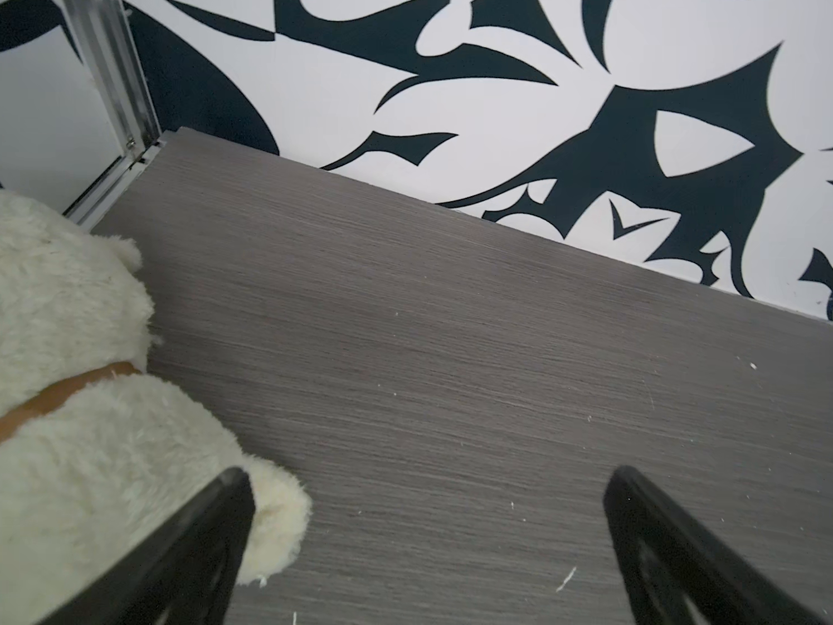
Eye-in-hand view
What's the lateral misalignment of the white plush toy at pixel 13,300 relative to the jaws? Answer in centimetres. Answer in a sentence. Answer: Compared with the fingertips, the white plush toy at pixel 13,300 sits off to the side by 20.6 cm left.
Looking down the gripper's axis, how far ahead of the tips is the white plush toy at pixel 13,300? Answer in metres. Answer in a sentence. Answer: The along-axis distance from the fingertips to the white plush toy at pixel 13,300 works out to 0.101 m.
